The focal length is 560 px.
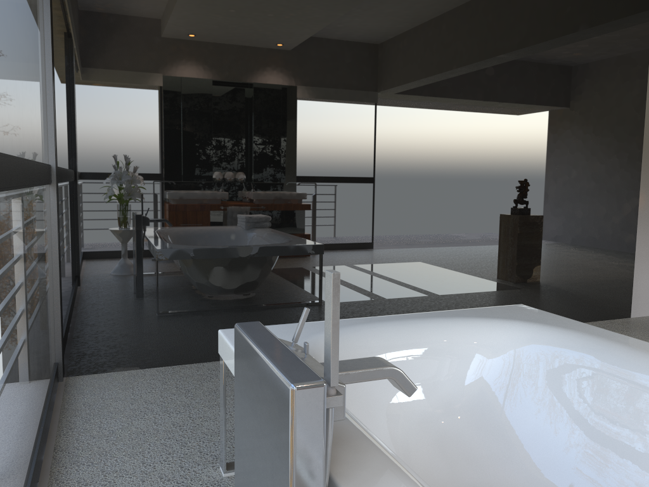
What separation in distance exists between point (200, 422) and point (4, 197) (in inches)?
59.7

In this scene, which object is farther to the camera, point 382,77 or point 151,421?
point 382,77

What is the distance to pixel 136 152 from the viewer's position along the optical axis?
2.91 metres

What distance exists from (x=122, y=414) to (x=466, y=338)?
1506 mm

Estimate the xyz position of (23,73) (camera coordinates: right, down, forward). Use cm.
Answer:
(-178, -97, 333)

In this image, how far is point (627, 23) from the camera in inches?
159

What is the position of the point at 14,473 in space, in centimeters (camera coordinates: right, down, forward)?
(-134, 102, 243)

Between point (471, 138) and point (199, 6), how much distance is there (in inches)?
72.7

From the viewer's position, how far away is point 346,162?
3.35m

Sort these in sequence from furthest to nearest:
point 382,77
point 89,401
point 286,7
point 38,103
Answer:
point 38,103 → point 382,77 → point 286,7 → point 89,401

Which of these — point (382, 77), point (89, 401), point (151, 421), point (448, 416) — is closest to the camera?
point (448, 416)

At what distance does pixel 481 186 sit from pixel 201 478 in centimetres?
259

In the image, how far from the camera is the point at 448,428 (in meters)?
1.99

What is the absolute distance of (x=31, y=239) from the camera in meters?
3.28

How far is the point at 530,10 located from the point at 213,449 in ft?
10.9

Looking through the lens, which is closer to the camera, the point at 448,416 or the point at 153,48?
the point at 448,416

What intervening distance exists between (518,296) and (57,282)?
9.58ft

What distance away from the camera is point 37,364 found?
3225 mm

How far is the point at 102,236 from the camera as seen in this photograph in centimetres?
289

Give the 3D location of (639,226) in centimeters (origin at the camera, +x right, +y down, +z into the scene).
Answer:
(241, -9, 430)

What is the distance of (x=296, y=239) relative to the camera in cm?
328

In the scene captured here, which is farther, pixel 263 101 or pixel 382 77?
pixel 382 77

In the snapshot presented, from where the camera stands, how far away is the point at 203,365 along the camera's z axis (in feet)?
10.2
